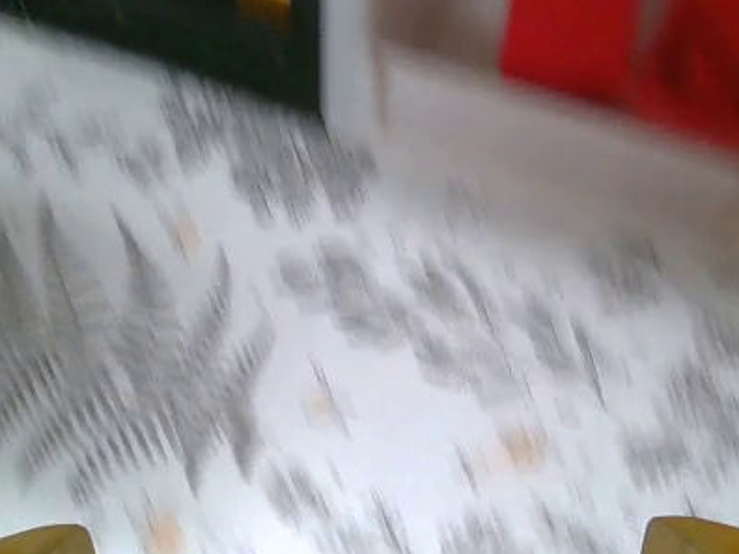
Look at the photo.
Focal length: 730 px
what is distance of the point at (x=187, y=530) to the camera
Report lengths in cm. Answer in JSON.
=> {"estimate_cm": 23.8}
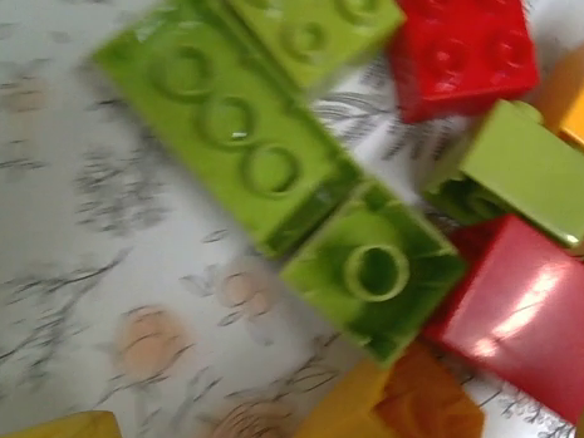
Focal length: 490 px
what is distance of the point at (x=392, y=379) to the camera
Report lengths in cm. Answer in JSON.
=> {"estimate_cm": 11.2}
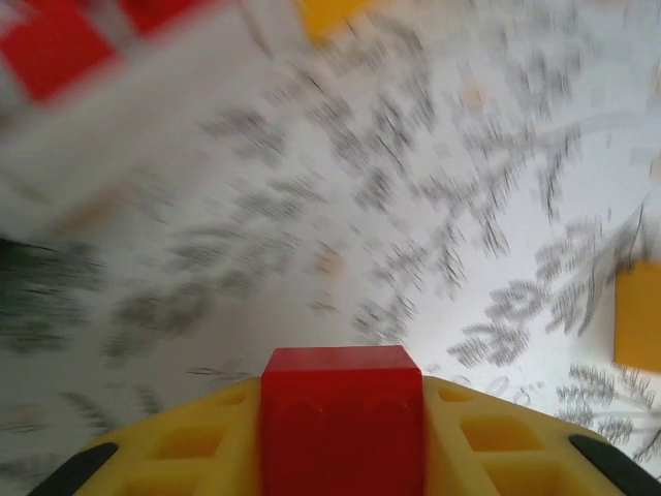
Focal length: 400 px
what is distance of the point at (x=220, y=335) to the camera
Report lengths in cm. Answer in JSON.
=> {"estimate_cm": 15.9}
